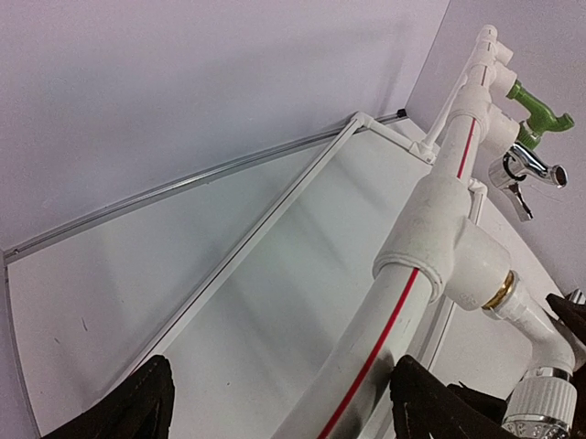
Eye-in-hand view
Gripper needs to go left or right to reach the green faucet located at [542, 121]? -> Right
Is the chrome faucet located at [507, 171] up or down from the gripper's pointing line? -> Up
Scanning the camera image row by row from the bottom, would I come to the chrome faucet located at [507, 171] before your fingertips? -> No
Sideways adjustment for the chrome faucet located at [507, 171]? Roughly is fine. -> Right 20 cm
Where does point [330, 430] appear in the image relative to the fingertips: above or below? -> Below
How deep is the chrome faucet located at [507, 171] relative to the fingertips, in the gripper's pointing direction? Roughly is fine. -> 17 cm
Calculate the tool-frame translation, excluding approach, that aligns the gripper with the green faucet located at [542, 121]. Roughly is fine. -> Right 32 cm and up 7 cm
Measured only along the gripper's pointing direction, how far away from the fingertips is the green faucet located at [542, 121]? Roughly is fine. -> 24 cm
